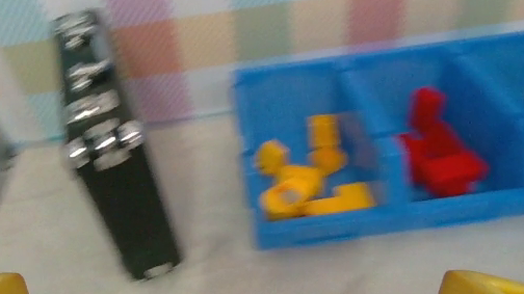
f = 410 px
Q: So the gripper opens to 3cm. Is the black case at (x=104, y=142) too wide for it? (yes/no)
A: yes
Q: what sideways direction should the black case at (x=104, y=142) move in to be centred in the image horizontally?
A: right
